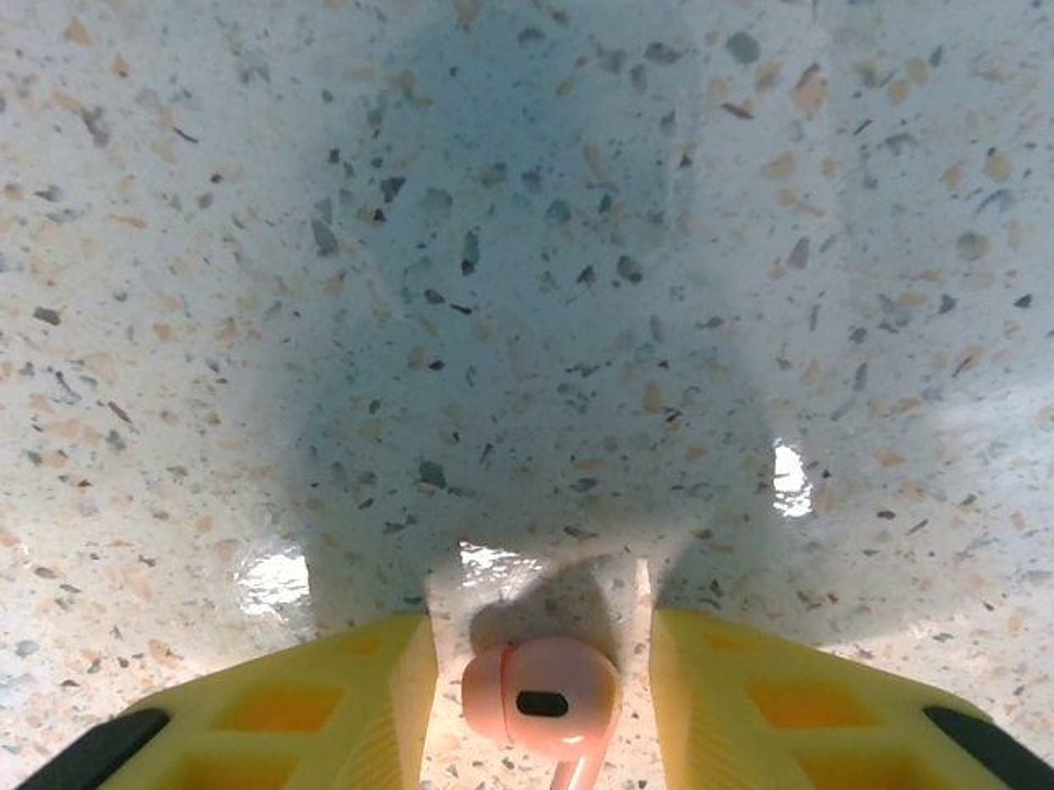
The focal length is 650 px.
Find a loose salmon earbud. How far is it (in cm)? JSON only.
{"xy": [536, 697], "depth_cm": 8.1}
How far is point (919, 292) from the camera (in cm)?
7.3
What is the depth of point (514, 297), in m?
0.07
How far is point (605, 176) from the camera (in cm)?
6.9
